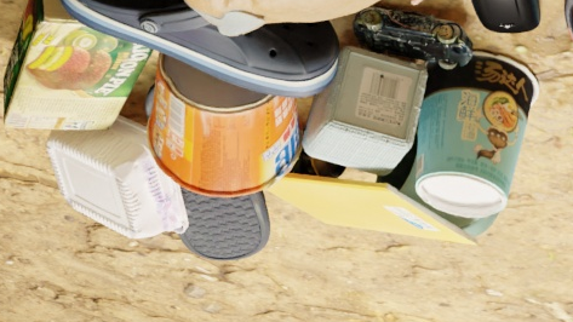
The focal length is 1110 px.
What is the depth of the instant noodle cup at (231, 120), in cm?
102.8
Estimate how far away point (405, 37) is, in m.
0.946
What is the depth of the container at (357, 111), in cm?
99.8
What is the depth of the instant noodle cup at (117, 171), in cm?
121.4
